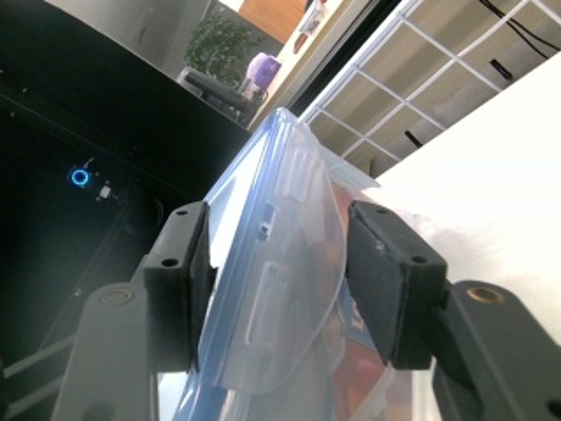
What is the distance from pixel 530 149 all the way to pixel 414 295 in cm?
8.9

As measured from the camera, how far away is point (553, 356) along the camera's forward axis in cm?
5.9

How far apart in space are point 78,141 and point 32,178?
20.7 cm

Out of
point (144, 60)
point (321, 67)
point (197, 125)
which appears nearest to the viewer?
point (321, 67)

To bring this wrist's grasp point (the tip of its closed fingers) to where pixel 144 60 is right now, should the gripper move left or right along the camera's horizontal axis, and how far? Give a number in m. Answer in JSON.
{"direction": "left", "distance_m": 0.413}

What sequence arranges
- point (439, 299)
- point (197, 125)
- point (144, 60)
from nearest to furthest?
1. point (439, 299)
2. point (144, 60)
3. point (197, 125)

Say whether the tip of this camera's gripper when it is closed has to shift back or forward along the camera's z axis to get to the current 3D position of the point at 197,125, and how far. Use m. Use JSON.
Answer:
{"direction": "forward", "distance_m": 1.139}

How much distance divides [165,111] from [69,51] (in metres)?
0.342

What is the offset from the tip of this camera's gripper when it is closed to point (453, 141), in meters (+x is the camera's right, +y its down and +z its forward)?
(0.074, -0.036, 0.054)

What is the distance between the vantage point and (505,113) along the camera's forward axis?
148 mm

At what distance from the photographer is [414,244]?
82 millimetres

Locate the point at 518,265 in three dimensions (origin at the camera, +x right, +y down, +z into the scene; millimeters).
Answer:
(71, 17, 120)

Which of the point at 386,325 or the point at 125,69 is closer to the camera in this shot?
the point at 386,325

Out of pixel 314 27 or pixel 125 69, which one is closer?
pixel 125 69

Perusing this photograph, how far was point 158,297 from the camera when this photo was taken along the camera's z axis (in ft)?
0.244

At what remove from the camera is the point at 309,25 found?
136.4cm

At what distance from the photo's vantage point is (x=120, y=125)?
1.296 m

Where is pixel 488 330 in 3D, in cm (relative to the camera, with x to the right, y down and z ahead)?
(3.3, 1.9, 6.4)

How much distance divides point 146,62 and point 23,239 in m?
0.704

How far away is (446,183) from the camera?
0.527 ft

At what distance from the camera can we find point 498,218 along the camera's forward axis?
0.435 feet

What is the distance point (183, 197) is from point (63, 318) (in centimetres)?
57.8

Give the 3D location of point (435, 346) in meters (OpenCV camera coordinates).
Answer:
(0.029, 0.026, 0.074)

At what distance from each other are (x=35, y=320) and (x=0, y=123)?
2.333 ft

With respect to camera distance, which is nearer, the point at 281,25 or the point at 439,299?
the point at 439,299

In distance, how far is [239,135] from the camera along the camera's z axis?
1258 mm

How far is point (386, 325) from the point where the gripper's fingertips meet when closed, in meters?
0.042
